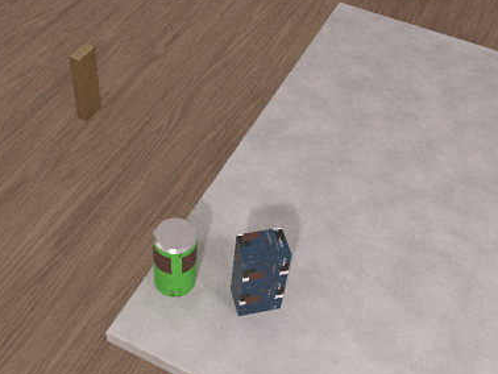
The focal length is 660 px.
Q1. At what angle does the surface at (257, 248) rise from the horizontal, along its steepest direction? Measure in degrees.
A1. 0

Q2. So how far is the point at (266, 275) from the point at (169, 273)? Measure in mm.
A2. 146

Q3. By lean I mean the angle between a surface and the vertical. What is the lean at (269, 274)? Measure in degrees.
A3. 0

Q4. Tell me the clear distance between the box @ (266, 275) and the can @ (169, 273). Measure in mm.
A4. 56

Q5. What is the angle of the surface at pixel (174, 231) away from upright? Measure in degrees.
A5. 90

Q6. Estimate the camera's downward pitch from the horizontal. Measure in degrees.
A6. 48

